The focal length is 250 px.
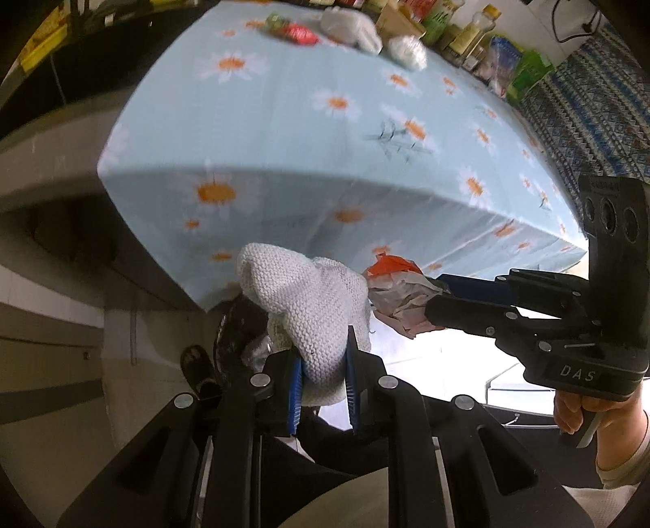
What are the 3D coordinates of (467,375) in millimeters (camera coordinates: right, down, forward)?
(795, 589, 1165)

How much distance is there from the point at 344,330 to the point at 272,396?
41 mm

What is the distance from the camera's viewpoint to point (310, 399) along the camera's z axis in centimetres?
10.3

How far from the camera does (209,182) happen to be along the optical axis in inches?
5.33

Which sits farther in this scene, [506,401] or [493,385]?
[493,385]

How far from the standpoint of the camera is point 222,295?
1.447 ft

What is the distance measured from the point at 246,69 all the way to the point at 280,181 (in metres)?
0.120

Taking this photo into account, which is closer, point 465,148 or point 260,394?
point 260,394

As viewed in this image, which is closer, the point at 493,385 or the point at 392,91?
the point at 392,91

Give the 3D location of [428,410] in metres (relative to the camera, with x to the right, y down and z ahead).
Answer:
(0.032, 0.044, 0.066)

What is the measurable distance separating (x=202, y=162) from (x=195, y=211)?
5.5 centimetres

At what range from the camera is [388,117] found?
183 millimetres

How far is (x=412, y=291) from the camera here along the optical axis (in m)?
0.142

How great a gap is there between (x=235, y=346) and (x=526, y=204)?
55.3 cm

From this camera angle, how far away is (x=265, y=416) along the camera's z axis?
6.7 centimetres

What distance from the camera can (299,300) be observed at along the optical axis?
9.9 cm

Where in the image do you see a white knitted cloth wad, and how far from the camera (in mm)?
(305, 296), 101 mm

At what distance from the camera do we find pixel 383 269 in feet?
0.498

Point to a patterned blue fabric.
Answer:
(588, 101)
